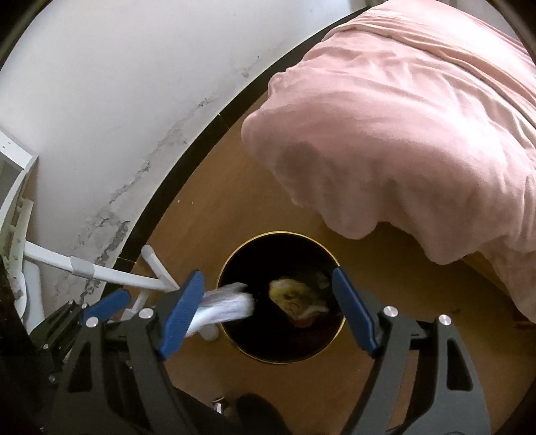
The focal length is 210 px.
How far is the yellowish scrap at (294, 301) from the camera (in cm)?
54.3
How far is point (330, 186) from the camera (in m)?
0.27
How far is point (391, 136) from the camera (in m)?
0.17
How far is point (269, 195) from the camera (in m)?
0.75
